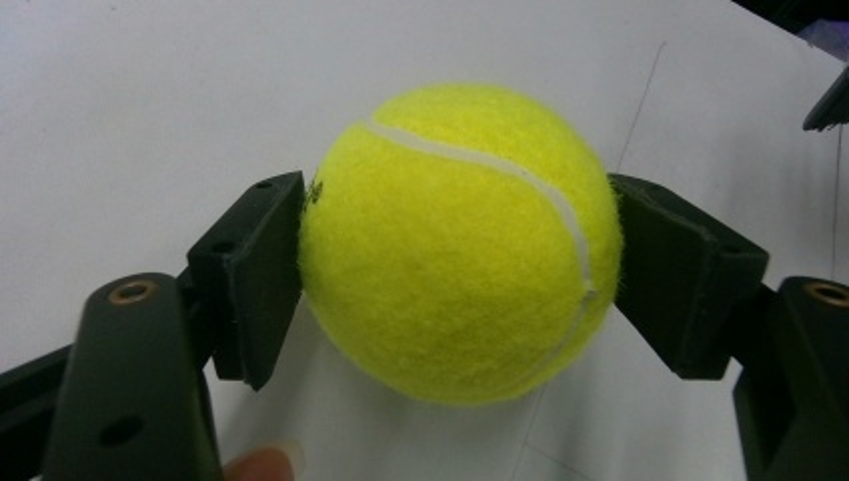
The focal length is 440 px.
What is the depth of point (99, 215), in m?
0.11
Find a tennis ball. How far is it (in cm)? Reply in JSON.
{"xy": [461, 245], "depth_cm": 6.1}
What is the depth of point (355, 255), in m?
0.07
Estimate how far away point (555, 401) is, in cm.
12.2
